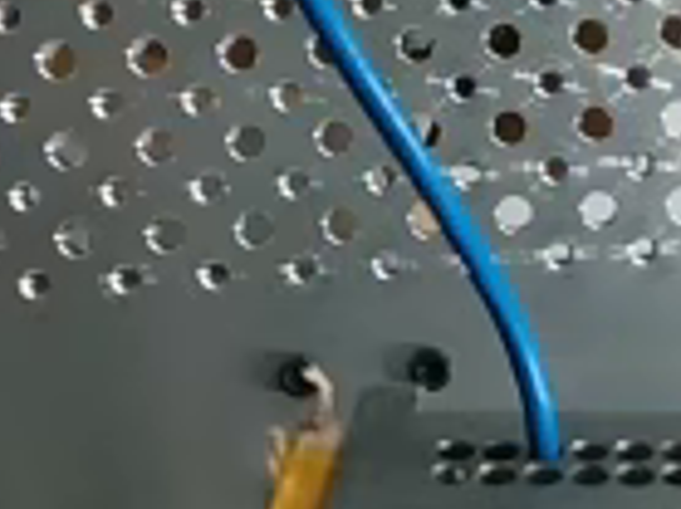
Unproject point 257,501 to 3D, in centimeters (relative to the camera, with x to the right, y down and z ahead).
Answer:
(-1.9, 5.8, 35.2)

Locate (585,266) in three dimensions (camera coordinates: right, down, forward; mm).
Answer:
(57, 3, 339)

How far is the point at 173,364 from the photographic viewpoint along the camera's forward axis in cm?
35.1

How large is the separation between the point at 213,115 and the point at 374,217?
0.141ft

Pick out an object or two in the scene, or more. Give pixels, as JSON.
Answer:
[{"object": "grey connector", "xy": [585, 506]}, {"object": "blue cable", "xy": [330, 26]}]

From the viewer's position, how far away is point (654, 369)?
1.115 feet

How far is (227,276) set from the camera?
0.348m

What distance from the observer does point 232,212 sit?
0.345m

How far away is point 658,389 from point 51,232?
144mm

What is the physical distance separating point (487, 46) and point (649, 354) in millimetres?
81

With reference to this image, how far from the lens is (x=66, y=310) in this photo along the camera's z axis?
35.2cm

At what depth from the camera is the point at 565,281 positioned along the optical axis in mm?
340

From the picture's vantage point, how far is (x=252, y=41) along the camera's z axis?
0.345m

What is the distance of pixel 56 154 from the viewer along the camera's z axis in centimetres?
35.1
